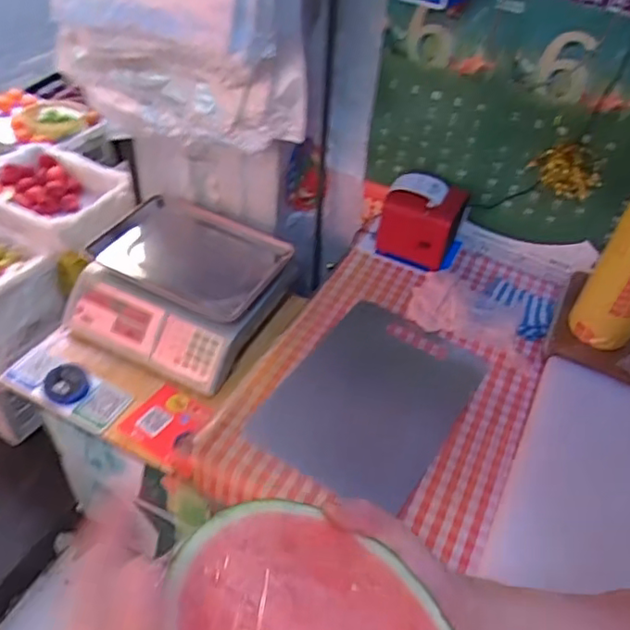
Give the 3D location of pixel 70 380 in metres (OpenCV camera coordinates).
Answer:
(-0.420, 0.112, 1.049)

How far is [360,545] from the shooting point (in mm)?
392

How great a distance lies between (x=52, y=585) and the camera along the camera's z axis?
56.03 inches

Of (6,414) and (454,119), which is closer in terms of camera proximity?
(454,119)

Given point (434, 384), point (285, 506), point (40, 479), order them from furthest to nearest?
point (40, 479) → point (434, 384) → point (285, 506)

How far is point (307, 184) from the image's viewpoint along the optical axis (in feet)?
4.184

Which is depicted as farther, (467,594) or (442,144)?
(442,144)

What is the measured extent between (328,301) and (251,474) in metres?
0.362

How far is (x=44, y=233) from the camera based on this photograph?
1515 mm

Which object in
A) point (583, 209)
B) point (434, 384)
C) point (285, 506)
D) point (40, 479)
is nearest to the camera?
point (285, 506)

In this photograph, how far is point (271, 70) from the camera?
919mm

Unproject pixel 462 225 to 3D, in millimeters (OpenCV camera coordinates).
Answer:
(274, -166, 1132)

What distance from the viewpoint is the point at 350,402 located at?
1.088 metres

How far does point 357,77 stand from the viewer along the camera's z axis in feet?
3.487

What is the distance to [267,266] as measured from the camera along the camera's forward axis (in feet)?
3.915

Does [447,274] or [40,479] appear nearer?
[447,274]

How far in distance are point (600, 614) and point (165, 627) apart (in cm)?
31.2

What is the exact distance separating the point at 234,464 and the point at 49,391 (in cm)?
44.2

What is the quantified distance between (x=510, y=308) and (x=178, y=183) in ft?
2.633

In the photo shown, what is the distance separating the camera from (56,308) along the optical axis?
153.4 cm

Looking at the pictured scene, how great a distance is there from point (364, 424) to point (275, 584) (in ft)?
2.543

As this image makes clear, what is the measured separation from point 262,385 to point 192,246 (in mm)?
440

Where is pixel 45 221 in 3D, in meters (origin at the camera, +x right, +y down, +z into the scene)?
(-0.664, -0.230, 1.504)
